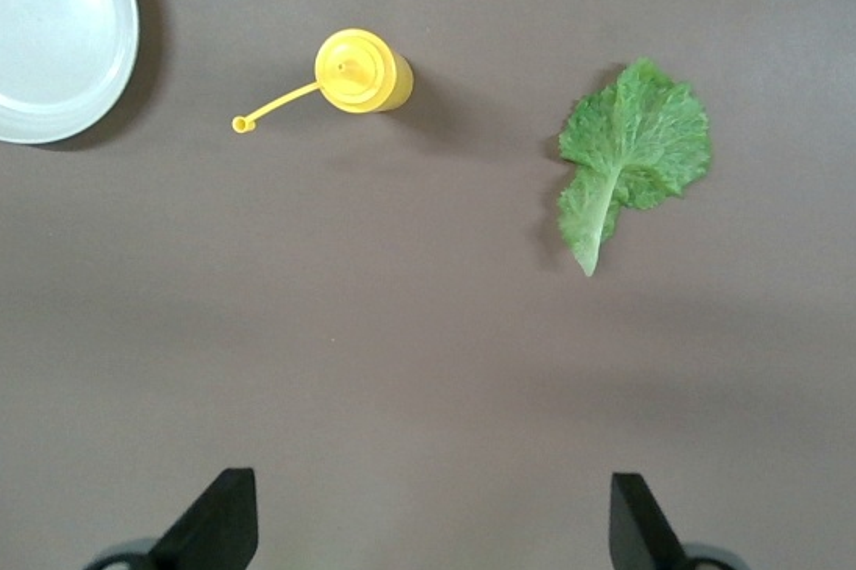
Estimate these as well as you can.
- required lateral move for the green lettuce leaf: right
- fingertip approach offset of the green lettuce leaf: 33.7 centimetres
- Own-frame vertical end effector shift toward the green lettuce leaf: up
